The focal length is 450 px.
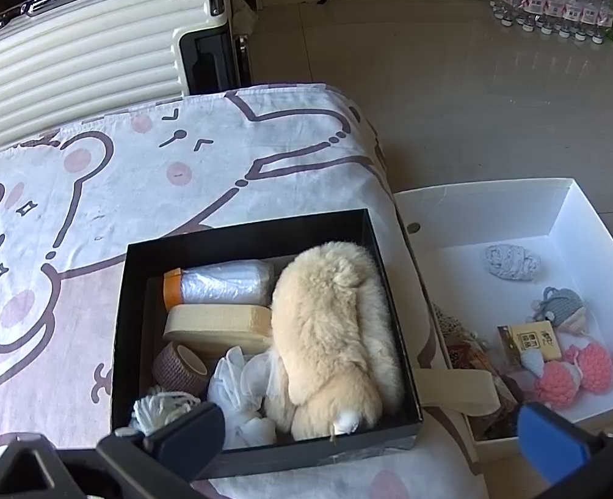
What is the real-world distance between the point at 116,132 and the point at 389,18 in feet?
2.968

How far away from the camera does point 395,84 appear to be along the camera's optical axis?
914 millimetres

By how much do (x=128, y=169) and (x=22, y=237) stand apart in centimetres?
15.5

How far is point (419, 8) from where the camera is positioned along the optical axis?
1.203 meters

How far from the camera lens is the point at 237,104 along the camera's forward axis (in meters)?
0.575

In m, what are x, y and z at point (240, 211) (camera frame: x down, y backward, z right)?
(-0.038, -0.452, -0.066)

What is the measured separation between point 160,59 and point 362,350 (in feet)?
1.604

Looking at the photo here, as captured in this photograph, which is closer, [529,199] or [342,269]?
[342,269]

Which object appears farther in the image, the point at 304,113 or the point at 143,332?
the point at 304,113

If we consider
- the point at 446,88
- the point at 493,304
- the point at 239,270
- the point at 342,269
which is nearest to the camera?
the point at 342,269

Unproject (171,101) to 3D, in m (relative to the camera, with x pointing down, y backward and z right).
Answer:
(-0.204, -0.588, -0.189)

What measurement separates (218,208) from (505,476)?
388 mm

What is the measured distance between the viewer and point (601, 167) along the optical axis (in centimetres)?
71.7

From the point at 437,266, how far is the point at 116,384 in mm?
434

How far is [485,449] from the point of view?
1.121 ft

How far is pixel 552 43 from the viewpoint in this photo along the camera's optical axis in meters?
1.076

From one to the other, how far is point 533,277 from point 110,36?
2.127 ft

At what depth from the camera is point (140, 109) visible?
0.587 metres

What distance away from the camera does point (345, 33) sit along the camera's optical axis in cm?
109.9

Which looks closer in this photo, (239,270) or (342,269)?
(342,269)

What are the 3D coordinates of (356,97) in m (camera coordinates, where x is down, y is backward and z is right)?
(-0.309, -0.886, 0.093)

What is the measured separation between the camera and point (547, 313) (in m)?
0.503

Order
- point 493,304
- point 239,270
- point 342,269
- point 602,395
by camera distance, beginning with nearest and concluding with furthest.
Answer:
point 342,269
point 239,270
point 602,395
point 493,304
